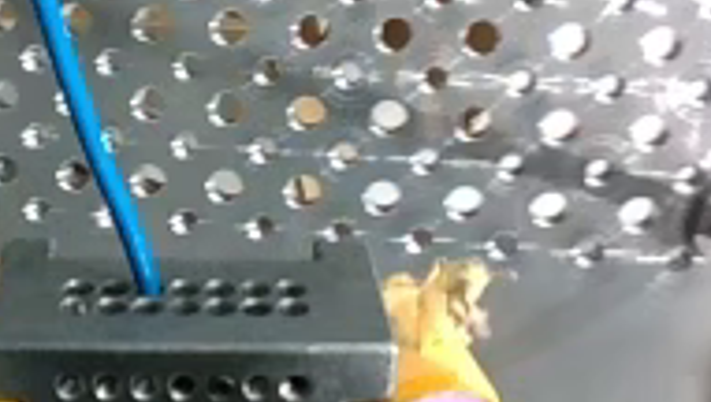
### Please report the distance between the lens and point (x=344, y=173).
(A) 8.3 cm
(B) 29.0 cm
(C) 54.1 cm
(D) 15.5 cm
B

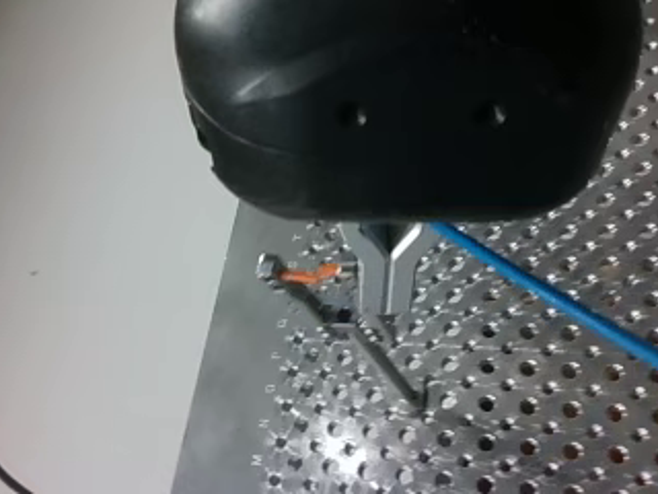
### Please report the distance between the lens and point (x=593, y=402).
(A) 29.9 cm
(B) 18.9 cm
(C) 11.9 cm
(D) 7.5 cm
A

